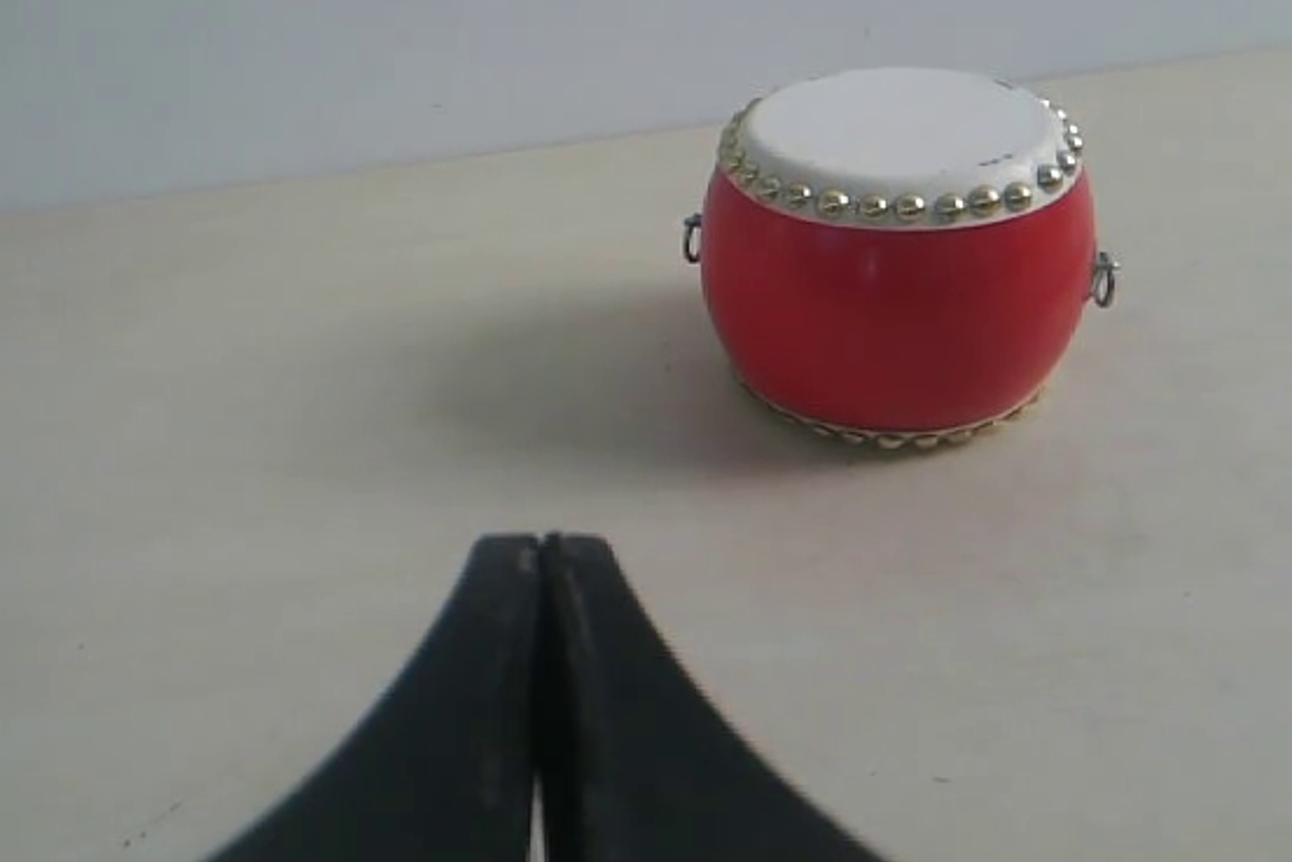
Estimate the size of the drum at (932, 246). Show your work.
True span ~ 13.4 cm
Opposite edges: (708, 310), (1092, 201)
Apparent span = sqrt((1092 - 708)**2 + (310 - 201)**2) = 399 px
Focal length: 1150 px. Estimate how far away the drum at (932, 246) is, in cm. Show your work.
Distance = focal length * true span / apparent span = 1150 * 13.4 / 399 = 38.6 cm
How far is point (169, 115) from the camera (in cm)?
66.3
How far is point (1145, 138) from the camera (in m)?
0.608
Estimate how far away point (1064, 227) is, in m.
0.377
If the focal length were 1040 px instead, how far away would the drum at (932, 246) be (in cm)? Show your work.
Distance = focal length * true span / apparent span = 1040 * 13.4 / 399 = 34.9 cm
